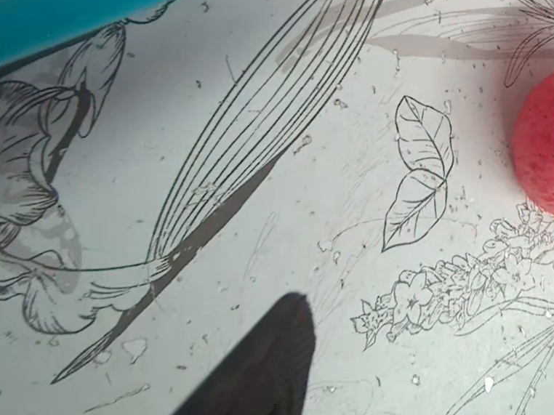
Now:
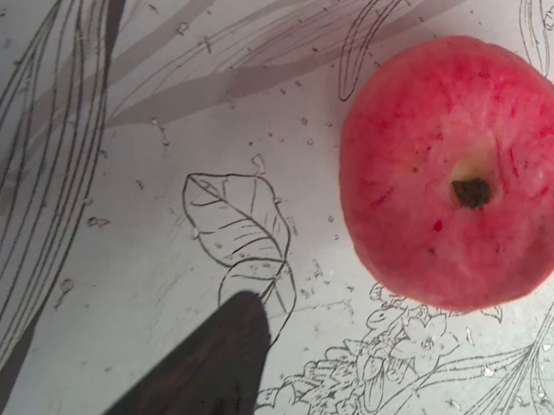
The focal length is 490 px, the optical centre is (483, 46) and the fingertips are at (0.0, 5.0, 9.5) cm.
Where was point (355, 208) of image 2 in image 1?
out of view
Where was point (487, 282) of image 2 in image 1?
out of view
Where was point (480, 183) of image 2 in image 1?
out of view
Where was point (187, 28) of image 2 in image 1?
[431, 2]
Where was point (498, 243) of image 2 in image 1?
out of view
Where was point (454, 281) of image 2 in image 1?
out of view
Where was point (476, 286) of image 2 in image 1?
out of view
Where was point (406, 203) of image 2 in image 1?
out of view
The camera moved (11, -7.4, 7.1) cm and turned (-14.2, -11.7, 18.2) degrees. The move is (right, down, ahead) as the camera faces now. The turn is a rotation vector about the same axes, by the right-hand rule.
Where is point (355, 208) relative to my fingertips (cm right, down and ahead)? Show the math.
Match in image 1: out of view, so can't triangulate
Depth by eye: about 12.2 cm
Right of the camera: about -3.2 cm
Down from the camera: about 3.8 cm
From the fingertips = (right, down, depth) - fingertips = (-3.2, 3.8, 12.2) - (0.0, 5.0, 9.5) = (-3.2, -1.2, 2.7) cm
Is that point where the fingertips would close? no
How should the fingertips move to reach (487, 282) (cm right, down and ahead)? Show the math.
Match in image 1: out of view, so can't triangulate
Depth by eye: about 11.9 cm
Right of the camera: about 0.1 cm
Down from the camera: about 5.4 cm
From the fingertips = (right, down, depth) - fingertips = (0.1, 5.4, 11.9) - (0.0, 5.0, 9.5) = (0.1, 0.4, 2.4) cm
Is that point where the fingertips would close? no
